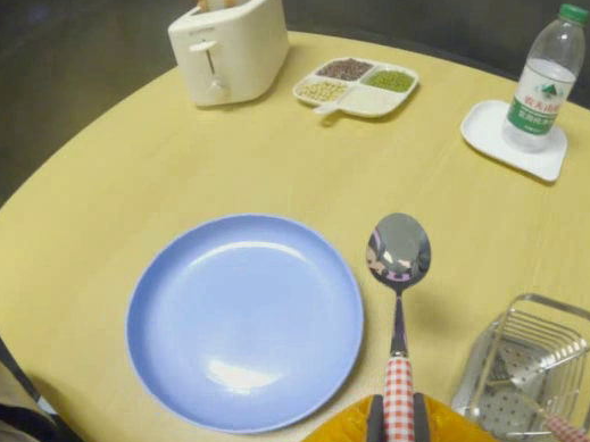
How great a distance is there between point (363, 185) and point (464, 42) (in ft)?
1.47

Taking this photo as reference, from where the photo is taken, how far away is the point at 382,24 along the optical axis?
65.0 cm

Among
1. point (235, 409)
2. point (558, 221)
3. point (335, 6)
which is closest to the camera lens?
point (235, 409)

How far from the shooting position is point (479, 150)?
405 mm

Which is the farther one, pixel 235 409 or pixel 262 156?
pixel 262 156

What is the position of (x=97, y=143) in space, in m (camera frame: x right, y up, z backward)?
(-0.356, 0.157, -0.572)

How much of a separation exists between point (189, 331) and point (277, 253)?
0.12 metres

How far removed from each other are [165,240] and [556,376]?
42.3 centimetres

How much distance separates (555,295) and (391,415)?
27.3 cm

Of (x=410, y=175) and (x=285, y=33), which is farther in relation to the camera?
(x=285, y=33)

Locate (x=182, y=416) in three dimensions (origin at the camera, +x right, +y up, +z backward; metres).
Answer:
(-0.102, -0.169, -0.249)

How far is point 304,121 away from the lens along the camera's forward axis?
494 millimetres

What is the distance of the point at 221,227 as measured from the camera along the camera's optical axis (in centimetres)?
36.3

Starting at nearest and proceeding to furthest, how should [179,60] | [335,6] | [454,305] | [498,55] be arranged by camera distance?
[454,305] → [179,60] → [498,55] → [335,6]

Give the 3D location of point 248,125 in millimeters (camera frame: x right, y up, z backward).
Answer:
(-71, 152, -507)

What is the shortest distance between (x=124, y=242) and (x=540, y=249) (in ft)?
1.53

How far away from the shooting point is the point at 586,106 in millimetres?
501

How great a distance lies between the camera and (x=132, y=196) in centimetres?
46.5

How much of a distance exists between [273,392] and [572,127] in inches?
21.97

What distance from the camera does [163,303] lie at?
338 millimetres

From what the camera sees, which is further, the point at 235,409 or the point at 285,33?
the point at 285,33

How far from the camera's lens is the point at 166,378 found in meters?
0.29

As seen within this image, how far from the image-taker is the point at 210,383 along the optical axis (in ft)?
0.94
